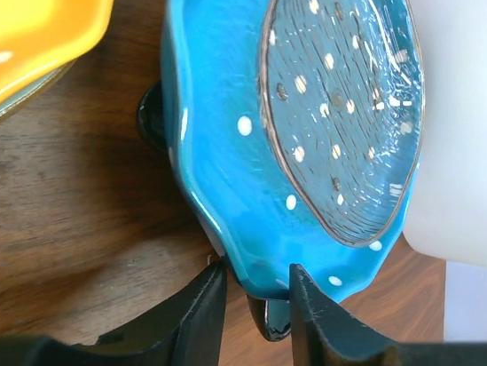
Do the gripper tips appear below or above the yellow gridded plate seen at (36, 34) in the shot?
below
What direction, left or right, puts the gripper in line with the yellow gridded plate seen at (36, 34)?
left
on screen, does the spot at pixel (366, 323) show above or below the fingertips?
below
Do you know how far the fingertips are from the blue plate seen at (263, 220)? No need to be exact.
approximately 2 centimetres
